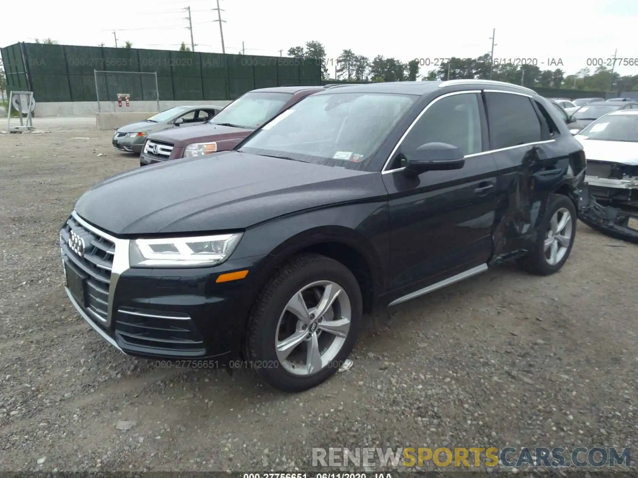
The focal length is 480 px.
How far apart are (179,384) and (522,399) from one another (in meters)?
2.03

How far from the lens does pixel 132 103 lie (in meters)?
26.0

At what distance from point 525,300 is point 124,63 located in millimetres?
31118

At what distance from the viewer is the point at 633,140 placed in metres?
7.71

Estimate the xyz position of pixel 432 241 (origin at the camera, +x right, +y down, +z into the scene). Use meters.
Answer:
(0.78, 0.02, 3.27)

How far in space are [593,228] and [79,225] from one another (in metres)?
6.01

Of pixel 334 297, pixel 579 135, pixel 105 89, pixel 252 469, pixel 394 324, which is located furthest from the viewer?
pixel 105 89

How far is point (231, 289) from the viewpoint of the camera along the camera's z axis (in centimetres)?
233

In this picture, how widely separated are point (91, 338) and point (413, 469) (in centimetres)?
232

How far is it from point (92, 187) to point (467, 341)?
9.26 ft

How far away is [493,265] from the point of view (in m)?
3.94

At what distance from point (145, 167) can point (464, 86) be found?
2.46 m

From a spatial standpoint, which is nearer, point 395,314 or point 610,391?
point 610,391

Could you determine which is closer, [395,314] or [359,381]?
[359,381]

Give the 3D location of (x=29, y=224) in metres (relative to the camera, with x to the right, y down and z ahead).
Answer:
(-3.63, -0.18, 6.02)

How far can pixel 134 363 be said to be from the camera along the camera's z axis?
10.1ft

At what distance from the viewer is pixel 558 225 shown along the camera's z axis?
4593 mm

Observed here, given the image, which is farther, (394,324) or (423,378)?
(394,324)

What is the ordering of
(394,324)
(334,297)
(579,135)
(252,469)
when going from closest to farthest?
(252,469) < (334,297) < (394,324) < (579,135)

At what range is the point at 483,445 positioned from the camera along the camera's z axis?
245 cm

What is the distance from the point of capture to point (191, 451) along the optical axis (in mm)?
2367

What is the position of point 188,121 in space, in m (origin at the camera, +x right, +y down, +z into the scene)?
(-3.41, -3.08, 12.58)

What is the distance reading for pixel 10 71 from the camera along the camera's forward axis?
28712mm
